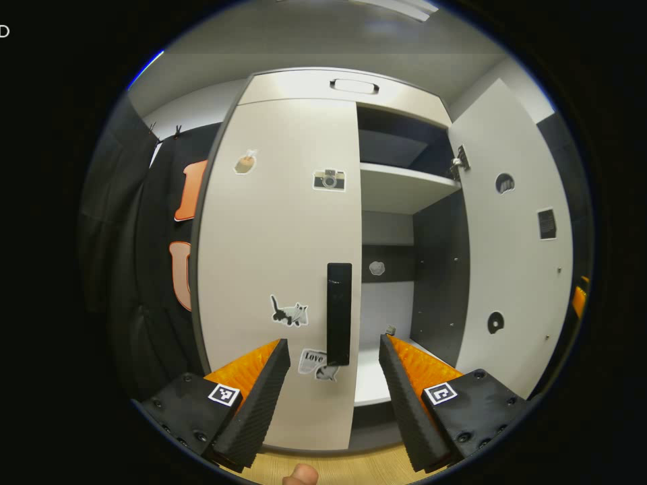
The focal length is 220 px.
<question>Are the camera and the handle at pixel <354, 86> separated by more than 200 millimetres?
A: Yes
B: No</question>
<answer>A</answer>
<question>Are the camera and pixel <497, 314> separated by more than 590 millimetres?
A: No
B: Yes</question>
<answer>A</answer>
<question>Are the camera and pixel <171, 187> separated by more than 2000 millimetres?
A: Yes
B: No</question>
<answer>B</answer>
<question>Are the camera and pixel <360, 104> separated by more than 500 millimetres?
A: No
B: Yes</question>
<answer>A</answer>
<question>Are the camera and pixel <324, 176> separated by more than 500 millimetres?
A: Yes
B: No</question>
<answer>B</answer>
